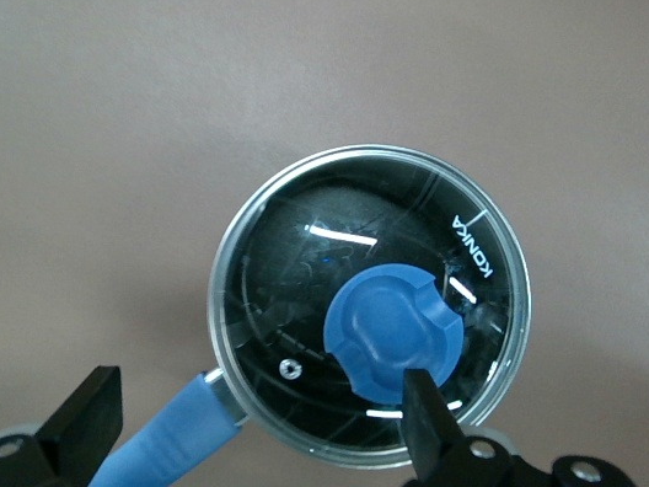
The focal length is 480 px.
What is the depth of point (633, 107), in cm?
34.7
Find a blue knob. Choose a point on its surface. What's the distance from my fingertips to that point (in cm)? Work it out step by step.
Where the fingertips would meet: pixel (264, 377), depth ≈ 16.4 cm
Blue knob: pixel (393, 330), depth ≈ 21.2 cm
Forward = object depth - fingertip depth = 21.2 - 16.4 = 4.8 cm
Right of the fingertips ≈ 5.5 cm
Down from the fingertips ≈ -0.3 cm
Straight-line distance = √(forward² + right² + down²) = √(4.8² + 5.5² + (-0.3)²) = 7.3 cm
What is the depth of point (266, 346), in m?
0.257
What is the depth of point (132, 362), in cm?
33.1
